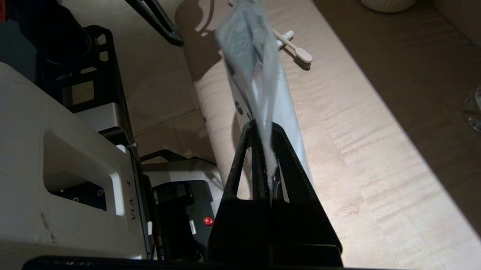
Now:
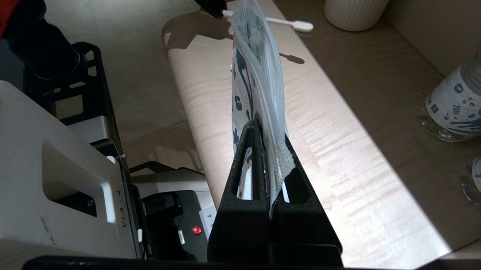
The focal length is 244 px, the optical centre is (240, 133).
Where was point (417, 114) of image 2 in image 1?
[463, 108]
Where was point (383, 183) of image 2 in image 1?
[419, 186]
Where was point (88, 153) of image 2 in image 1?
[97, 142]
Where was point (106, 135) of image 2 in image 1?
[116, 123]
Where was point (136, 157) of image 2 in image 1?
[148, 145]
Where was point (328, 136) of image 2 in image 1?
[357, 131]
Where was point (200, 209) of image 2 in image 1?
[212, 200]
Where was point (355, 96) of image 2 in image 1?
[388, 86]
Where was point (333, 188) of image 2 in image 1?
[361, 189]
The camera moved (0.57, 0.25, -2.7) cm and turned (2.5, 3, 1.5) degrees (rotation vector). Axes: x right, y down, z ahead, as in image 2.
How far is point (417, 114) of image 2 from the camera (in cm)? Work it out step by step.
In image 1: (463, 108)
Lens distortion: small
With the camera's turn undone = (463, 108) rotated by (-2.5, -3, -1.5) degrees = (439, 114)
Disparity in x = 439 - 417 = 22 px
Pixels from centre = 439 - 240 = 199 px
Depth = (focal length · move right - pixels from centre · move ahead) / disparity = (244 · 0.57 - 199 · (-2.7)) / 22 = (139.08 - (-537.3)) / 22 = 676.38 / 22 = 30.7 cm
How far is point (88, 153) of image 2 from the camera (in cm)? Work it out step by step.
In image 1: (97, 142)
Lens distortion: small
With the camera's turn undone = (97, 142) rotated by (-2.5, -3, -1.5) degrees = (79, 157)
Disparity in x = 79 - 88 = -9 px, too small to triangulate
Depth by eye ≈ 32.4 cm
